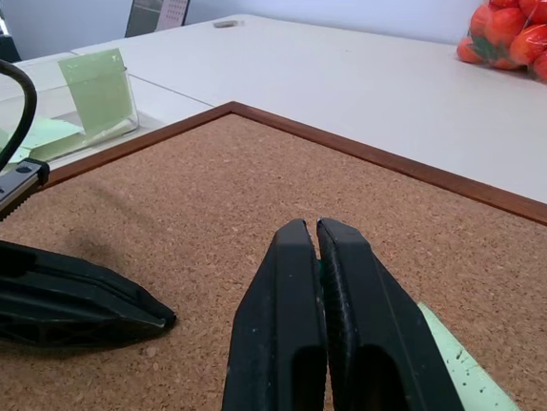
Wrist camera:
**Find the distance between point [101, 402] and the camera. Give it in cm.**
12.7 centimetres

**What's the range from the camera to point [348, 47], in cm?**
57.4 centimetres

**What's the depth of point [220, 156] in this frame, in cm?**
27.1 centimetres

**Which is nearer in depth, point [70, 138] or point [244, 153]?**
point [244, 153]

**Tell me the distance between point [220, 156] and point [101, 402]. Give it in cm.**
17.7 centimetres

